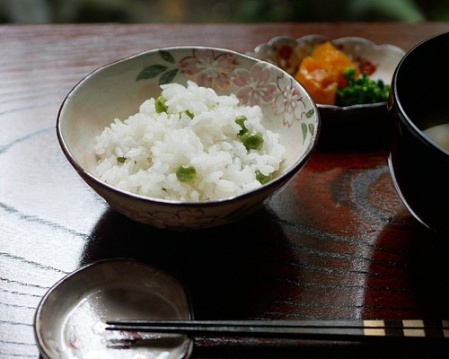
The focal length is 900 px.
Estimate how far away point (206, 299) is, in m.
0.409
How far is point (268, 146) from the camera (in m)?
0.457
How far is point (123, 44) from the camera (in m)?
0.583
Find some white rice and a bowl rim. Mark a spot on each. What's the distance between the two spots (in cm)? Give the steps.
White rice: pixel (184, 143), depth ≈ 42.8 cm
Bowl rim: pixel (190, 203), depth ≈ 39.2 cm
Offset in the image plane ≈ 2.8 cm
Depth offset = 42.8 - 39.2 = 3.6 cm
Distance = sqrt(offset in the image plane^2 + depth offset^2) = sqrt(2.8^2 + 3.6^2) = 4.6 cm
